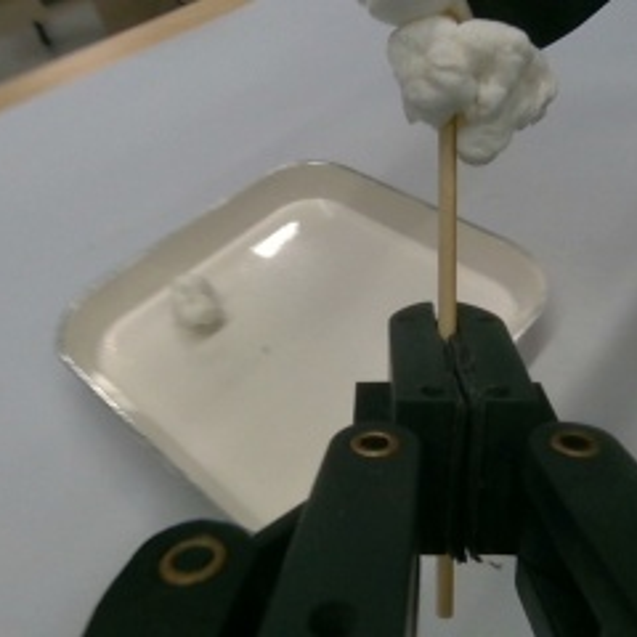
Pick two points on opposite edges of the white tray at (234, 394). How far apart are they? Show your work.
True span ≈ 14.9 cm
Opposite edges: (153, 442), (385, 187)
Apparent span = √((385 − 153)² + (442 − 187)²) = 345 px
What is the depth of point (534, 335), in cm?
22.8
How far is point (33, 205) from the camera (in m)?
0.308
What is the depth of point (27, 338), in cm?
24.4
